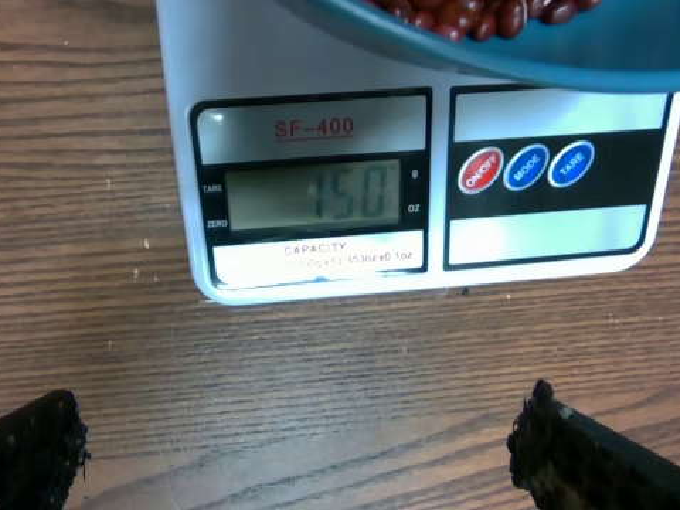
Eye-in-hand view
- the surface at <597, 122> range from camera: 14.3cm
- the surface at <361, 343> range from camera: 16.9cm
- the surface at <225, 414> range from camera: 16.7cm
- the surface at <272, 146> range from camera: 13.1cm
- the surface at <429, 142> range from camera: 13.7cm
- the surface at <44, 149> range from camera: 13.9cm
